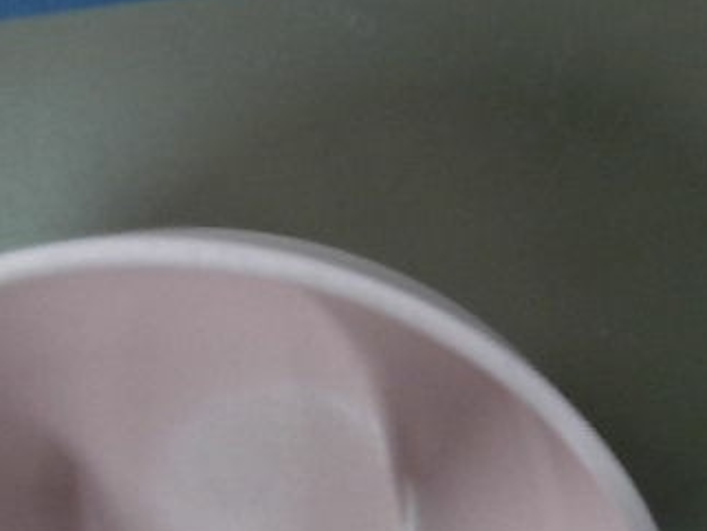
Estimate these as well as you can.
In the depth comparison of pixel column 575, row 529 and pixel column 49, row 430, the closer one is pixel column 575, row 529.
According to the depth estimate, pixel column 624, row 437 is seventeen centimetres from the camera.
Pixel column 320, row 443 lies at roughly seventeen centimetres from the camera.
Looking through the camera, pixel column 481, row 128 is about sixteen centimetres away.
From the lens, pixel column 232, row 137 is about sixteen centimetres away.
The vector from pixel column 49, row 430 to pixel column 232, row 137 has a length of six centimetres.
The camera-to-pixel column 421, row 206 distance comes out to sixteen centimetres.
